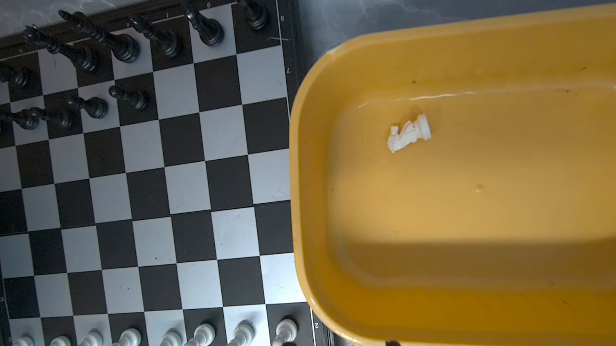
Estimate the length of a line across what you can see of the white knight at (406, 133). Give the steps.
Actual span ≈ 3.1 cm
Endpoints: (387, 141), (429, 125)
Span in pixels = sqrt((429 - 387)^2 + (141 - 125)^2) = 45 px
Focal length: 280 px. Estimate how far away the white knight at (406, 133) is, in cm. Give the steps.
Distance from the camera = focal length * actual span / span in pixels = 280 * 3.1 / 45 = 19.3 cm
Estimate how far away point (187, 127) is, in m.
0.216
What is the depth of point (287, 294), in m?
0.210
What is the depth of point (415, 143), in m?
0.206
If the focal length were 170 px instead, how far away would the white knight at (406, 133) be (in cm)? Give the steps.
Distance from the camera = focal length * actual span / span in pixels = 170 * 3.1 / 45 = 11.7 cm
